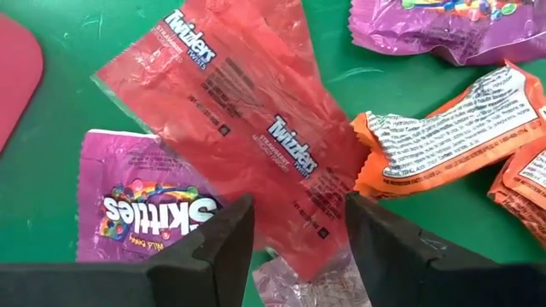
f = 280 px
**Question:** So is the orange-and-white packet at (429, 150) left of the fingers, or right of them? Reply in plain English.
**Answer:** Easy: right.

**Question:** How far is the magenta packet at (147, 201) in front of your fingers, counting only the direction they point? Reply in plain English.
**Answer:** Around 0.6 centimeters forward.

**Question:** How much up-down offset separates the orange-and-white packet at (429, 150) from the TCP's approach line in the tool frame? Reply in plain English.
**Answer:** About 2.4 centimeters up.

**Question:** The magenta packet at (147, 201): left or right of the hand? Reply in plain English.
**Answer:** Left!

